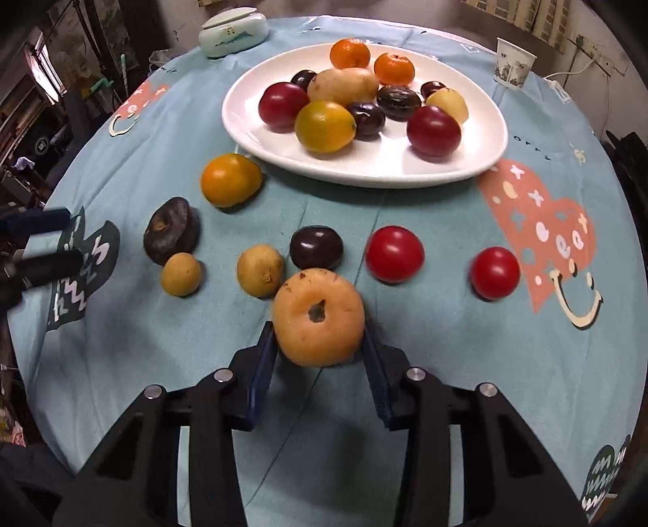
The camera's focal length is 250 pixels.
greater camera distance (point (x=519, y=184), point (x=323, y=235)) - point (x=519, y=184)
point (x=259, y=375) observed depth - 0.082 m
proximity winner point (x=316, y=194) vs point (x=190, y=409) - point (x=190, y=409)
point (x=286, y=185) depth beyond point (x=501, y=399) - 0.110 m
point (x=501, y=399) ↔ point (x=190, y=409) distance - 0.101 m
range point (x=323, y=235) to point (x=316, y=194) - 0.045 m
